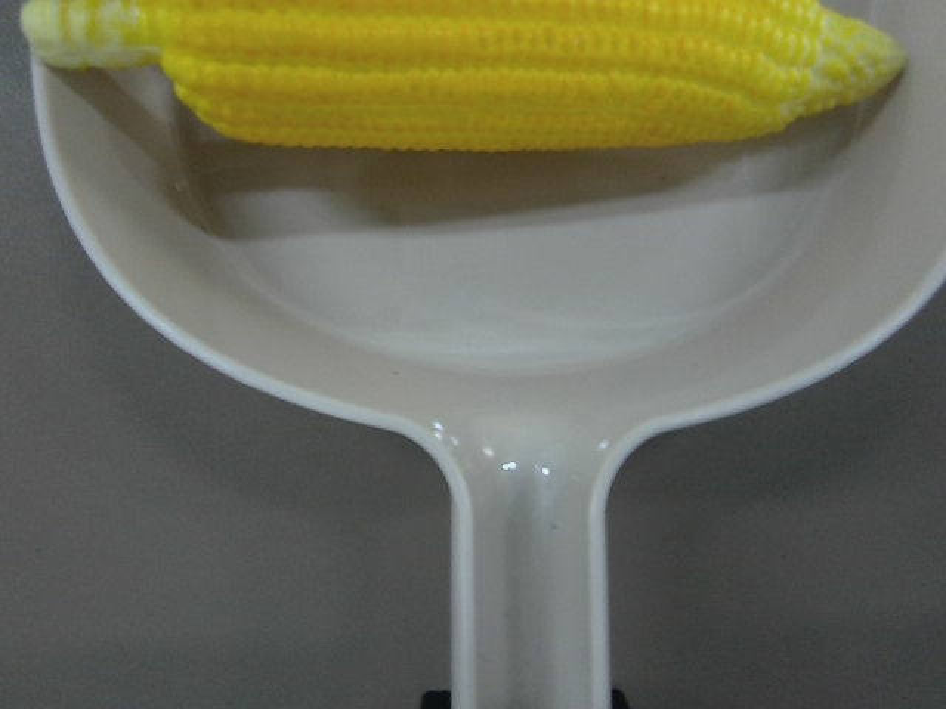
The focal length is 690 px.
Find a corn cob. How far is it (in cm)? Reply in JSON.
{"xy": [473, 73], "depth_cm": 14.9}
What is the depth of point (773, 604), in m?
0.213
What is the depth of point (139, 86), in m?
0.179
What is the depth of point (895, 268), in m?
0.150
